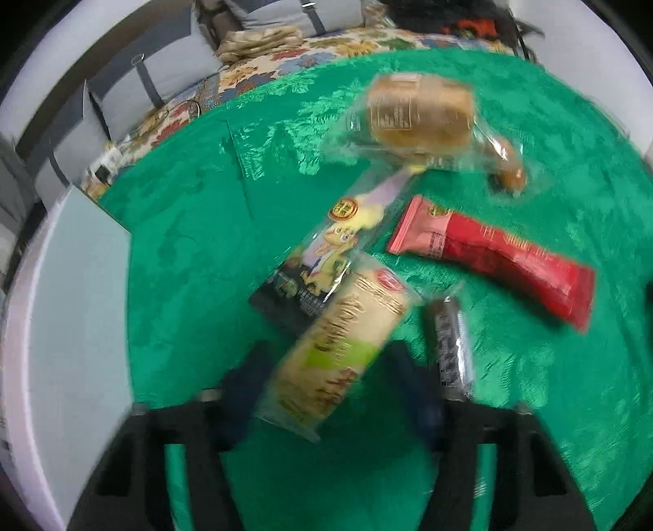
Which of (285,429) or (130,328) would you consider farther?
(130,328)

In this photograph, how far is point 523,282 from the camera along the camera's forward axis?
10.9 cm

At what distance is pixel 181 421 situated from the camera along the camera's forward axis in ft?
0.198

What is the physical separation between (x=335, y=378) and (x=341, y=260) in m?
0.059

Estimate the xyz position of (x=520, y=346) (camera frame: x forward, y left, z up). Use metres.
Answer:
(0.111, -0.110, -0.037)

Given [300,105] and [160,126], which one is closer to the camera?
[300,105]

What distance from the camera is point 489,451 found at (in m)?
0.095

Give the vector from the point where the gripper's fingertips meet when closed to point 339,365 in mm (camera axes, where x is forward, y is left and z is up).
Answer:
(-21, -5, -3)

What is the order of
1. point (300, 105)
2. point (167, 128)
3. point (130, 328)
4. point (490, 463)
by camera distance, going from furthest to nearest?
point (167, 128)
point (300, 105)
point (130, 328)
point (490, 463)

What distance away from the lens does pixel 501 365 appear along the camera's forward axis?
0.110 meters

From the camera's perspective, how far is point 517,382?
0.340 ft

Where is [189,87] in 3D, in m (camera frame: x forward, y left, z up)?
(0.647, 0.546, 0.754)

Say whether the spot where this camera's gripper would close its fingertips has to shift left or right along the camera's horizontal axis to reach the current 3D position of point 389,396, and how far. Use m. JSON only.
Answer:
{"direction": "right", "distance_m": 0.031}

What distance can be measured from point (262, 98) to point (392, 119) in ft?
0.814

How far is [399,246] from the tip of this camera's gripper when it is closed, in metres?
0.069

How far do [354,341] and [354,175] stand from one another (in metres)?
0.126

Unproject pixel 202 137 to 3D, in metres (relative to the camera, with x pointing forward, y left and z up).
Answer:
(0.263, 0.167, 0.190)

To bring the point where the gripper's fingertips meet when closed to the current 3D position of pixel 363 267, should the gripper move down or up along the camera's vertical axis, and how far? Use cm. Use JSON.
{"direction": "up", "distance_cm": 4.1}

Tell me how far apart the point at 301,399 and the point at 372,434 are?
0.142 feet

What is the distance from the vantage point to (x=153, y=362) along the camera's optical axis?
5.96 inches

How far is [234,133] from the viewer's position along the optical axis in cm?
24.4

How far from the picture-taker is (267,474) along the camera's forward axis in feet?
0.362

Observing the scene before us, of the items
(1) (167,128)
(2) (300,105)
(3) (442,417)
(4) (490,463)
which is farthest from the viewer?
(1) (167,128)

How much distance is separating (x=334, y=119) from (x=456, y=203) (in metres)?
0.151

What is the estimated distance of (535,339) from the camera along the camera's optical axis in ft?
0.358

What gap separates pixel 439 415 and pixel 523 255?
95 mm
